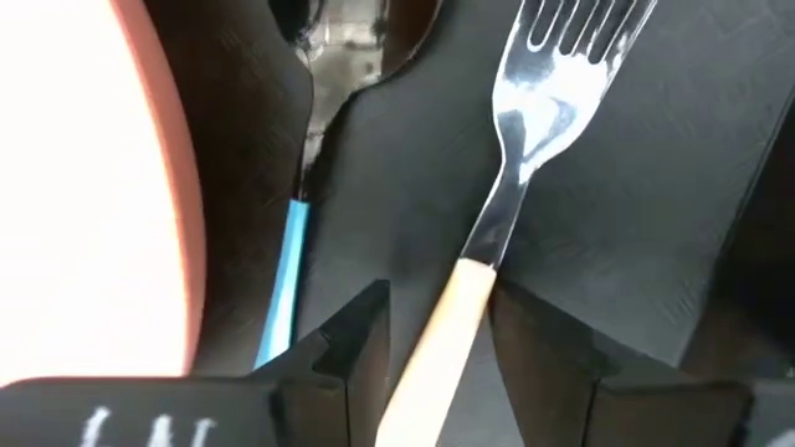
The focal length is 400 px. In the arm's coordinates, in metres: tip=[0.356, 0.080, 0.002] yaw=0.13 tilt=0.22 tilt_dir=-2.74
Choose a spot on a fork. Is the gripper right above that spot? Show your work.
Fork: at (497, 236)
Going straight down, the gripper lands at: (436, 293)
Error right in the picture ≈ 0.014 m
Error up in the picture ≈ 0.015 m
Picture right, in the arm's axes = (cos(yaw), sin(yaw)) = (cos(0.13), sin(0.13)) = (0.992, 0.130)
Picture up, in the arm's axes = (-sin(yaw), cos(yaw)) = (-0.130, 0.992)
Move = error right × picture right + error up × picture up = 0.014 × (0.992, 0.130) + 0.015 × (-0.130, 0.992) = (0.012, 0.017) m
Target = tip + move = (0.356, 0.080) + (0.012, 0.017) = (0.368, 0.097) m
Length of the move = √(0.012² + 0.017²) = 0.021 m
Lined up (within 0.02 m)? 0.021 ≥ 0.02, so no
